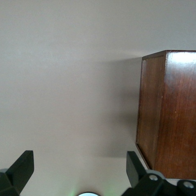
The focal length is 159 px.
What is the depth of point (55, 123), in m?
0.64
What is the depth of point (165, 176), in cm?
43.2
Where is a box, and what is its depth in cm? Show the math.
Position in the image: (180, 114)
Edge pixels: (177, 50), (177, 178)
Span in the image = 178 - 50 = 128 px
Actual span ≈ 33.8 cm
Depth = focal length · actual span / span in the image = 159 · 33.8 / 128 = 42.0 cm
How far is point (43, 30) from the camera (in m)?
0.58
